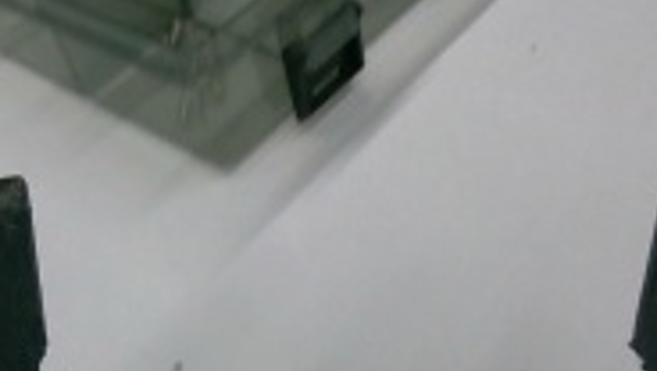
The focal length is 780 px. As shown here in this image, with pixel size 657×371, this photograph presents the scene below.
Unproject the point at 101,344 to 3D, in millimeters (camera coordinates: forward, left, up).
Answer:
(181, 55, -38)

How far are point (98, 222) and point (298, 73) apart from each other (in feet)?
0.223

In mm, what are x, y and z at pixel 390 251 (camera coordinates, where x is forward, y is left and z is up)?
(190, -15, -16)

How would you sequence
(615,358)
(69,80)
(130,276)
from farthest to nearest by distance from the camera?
(69,80)
(130,276)
(615,358)

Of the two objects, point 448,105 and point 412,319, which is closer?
point 412,319

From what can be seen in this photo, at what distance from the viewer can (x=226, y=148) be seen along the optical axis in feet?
0.683

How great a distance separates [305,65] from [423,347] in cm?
7.9

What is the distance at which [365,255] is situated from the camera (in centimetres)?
19.0

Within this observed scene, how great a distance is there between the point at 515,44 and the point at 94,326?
0.145m

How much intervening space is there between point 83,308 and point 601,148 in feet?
0.453

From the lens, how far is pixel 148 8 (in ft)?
0.816

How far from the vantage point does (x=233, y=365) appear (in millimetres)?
173

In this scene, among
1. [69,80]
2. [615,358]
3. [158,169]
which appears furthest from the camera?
[69,80]

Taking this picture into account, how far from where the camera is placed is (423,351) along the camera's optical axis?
0.169 metres

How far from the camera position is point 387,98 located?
0.750 ft

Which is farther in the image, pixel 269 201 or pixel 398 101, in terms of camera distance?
pixel 398 101

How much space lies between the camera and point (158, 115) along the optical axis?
21.8 cm

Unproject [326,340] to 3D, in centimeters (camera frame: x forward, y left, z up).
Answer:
(17.4, 0.1, -3.5)

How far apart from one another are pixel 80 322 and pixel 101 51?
0.233 ft

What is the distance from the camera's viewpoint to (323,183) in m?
0.208

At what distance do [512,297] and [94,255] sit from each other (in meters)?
0.107

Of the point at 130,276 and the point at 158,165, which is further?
the point at 158,165

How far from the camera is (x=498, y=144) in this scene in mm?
210
